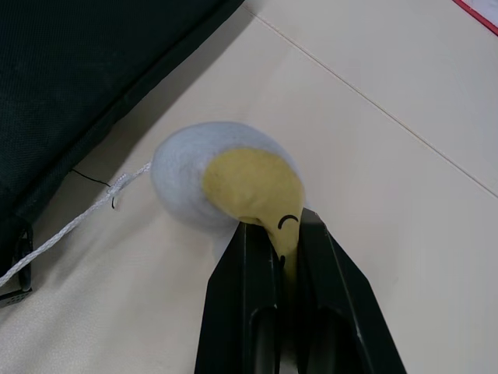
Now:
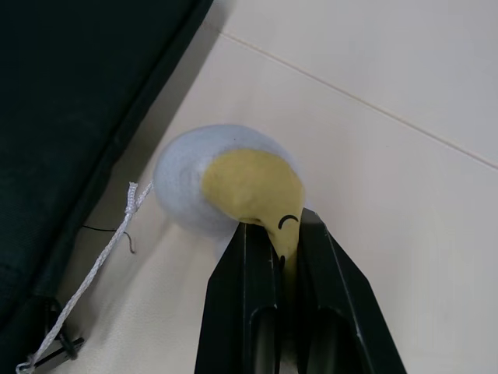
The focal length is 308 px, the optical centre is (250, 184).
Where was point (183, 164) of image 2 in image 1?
moved
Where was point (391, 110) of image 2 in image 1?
[377, 90]
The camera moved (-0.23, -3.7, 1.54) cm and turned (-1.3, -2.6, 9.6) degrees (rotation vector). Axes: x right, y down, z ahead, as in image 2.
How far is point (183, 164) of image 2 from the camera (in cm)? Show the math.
Same point in image 1: it moved, so can't triangulate
Estimated depth ≈ 9.6 cm
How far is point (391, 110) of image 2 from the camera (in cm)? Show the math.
Same point in image 1: (377, 90)
Lens distortion: small
Corrected for the turn = (377, 90) rotated by (1.3, 2.6, -9.6) degrees = (376, 59)
Parallax in y = 59 − 110 = -51 px
Pixels from centre = 59 − 184 = -125 px
Depth = (focal length × move down − pixels from centre × move ahead) ÷ parallax = (308 × (-3.7) − (-125) × 1.54) ÷ (-51) = (-1139.6 − (-192.5)) ÷ (-51) = -947.1 ÷ (-51) = 18.6 cm
